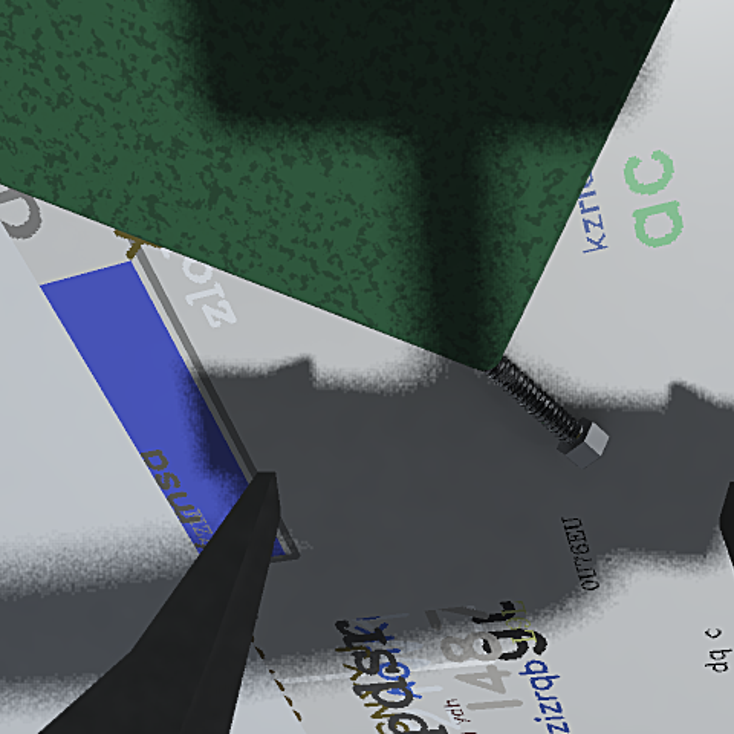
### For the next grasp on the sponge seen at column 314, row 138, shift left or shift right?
left

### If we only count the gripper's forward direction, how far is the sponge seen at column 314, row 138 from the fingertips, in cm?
1.9 cm

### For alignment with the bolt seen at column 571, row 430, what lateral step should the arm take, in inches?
right: 0.7 in

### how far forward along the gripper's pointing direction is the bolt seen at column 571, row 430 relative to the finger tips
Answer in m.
0.035 m

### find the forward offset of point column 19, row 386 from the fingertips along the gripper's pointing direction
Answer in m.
0.059 m

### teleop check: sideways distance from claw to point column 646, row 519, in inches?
right: 1.5 in

